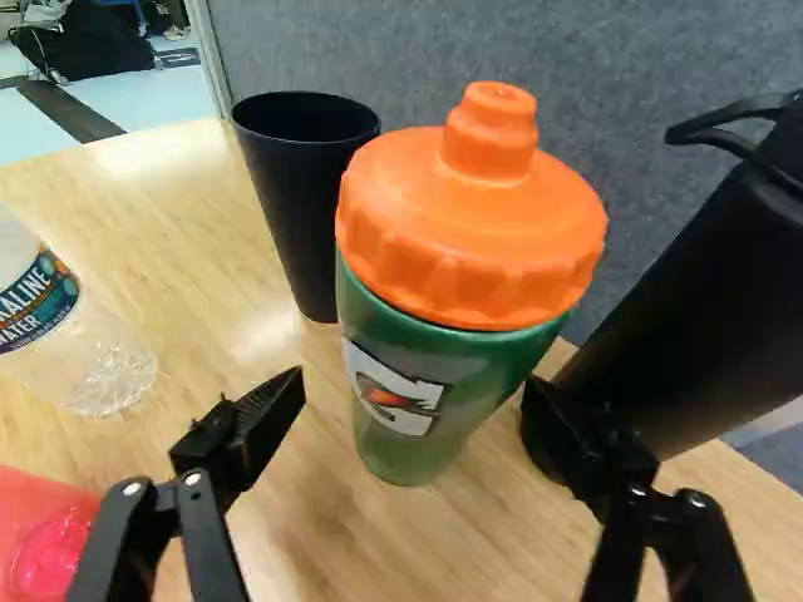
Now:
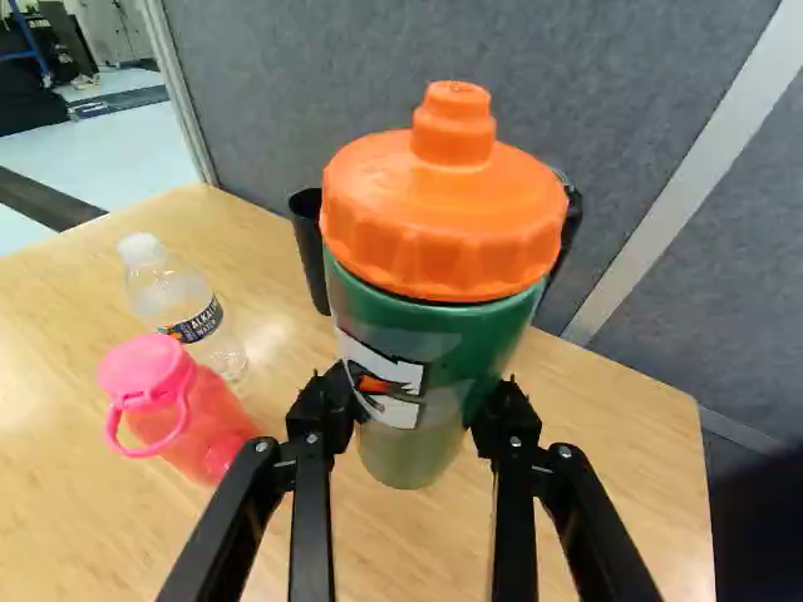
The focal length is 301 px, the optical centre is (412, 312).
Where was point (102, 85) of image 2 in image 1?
[191, 38]
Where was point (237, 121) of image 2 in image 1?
[252, 24]
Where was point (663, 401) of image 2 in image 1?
out of view
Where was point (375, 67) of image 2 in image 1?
out of view
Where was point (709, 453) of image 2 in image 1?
out of view
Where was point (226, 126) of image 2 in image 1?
[240, 34]
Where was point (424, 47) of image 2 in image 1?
out of view
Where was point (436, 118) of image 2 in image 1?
moved
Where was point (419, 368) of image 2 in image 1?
moved
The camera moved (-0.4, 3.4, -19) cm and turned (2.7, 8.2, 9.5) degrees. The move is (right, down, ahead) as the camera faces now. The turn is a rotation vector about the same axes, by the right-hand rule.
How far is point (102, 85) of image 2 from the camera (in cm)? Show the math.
In image 1: (191, 38)
Lens distortion: too large to triangulate
Depth by eye: about 395.1 cm
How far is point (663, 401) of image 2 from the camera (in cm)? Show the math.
In image 1: out of view, so can't triangulate
Depth by eye: about 41.7 cm
